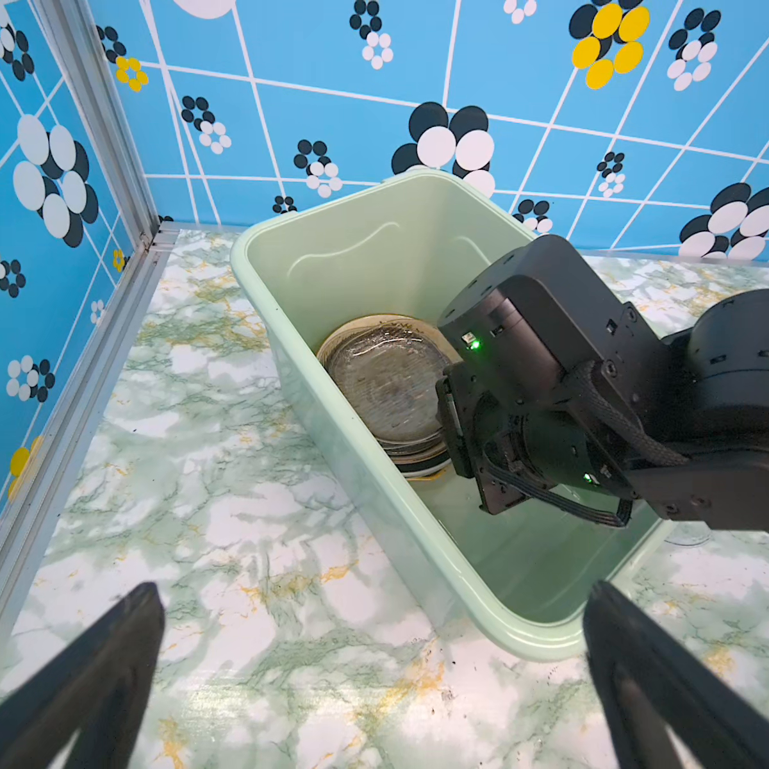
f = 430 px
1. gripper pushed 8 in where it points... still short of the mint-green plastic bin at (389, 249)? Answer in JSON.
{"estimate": true}
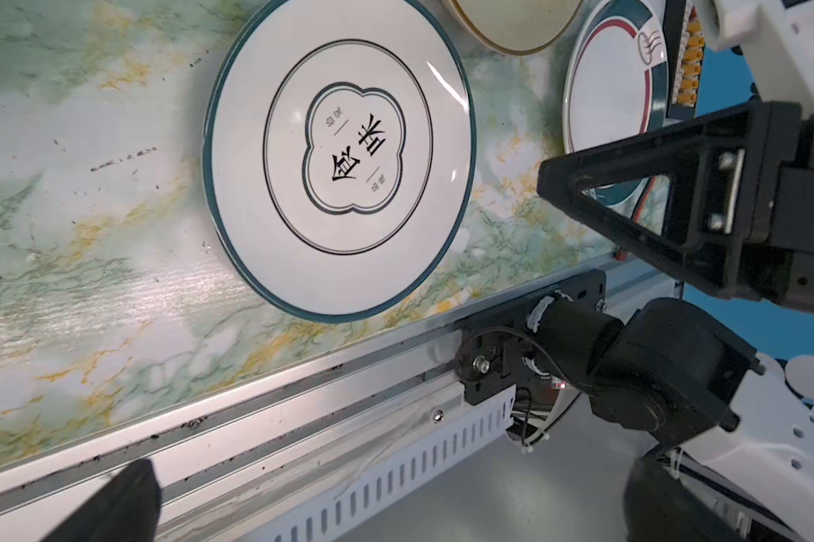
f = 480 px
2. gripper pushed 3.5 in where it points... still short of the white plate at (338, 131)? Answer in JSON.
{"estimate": true}
